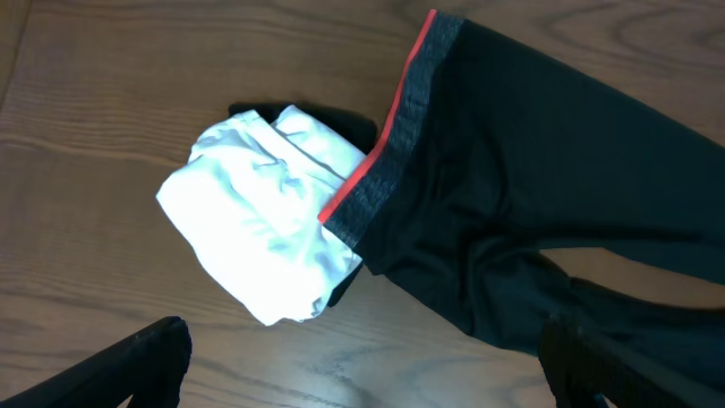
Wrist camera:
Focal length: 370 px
Prompt: Who's farther from the camera here, the spot at pixel (203, 238) or the spot at pixel (519, 281)?
Response: spot at pixel (519, 281)

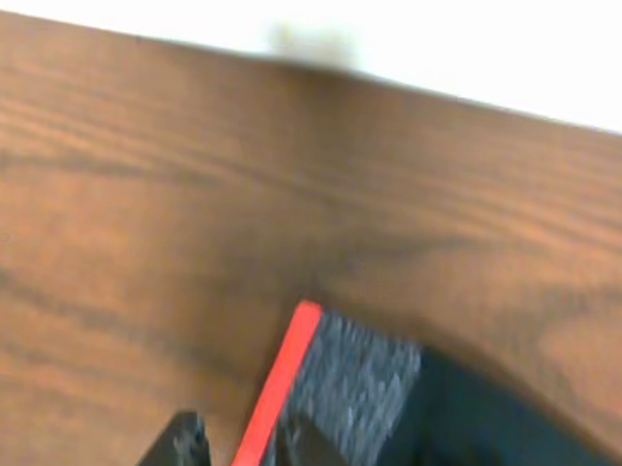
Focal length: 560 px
Prompt: Who's farther from the camera here, the spot at pixel (266, 370) or the spot at pixel (146, 103)?
Response: spot at pixel (146, 103)

